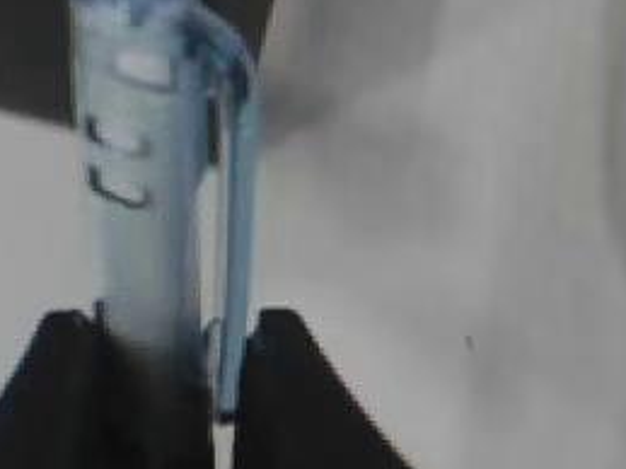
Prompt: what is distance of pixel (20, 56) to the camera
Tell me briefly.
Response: Looks like 246 mm.

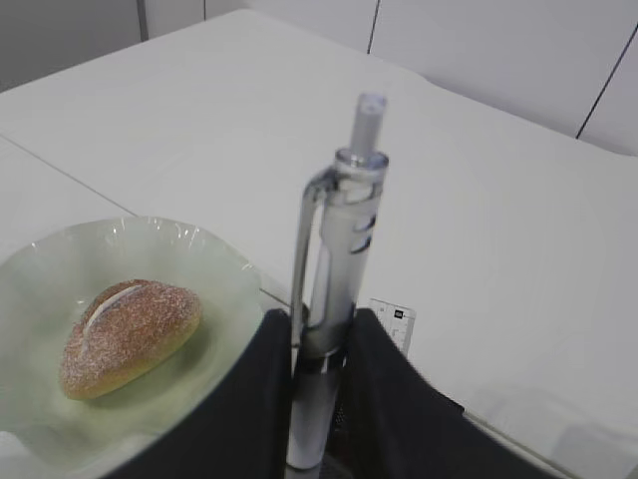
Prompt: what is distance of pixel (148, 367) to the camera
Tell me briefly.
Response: Looks like 368 mm.

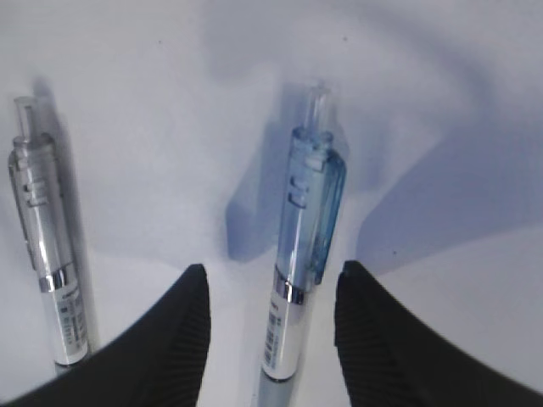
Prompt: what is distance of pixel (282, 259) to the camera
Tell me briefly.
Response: Looks like 122 mm.

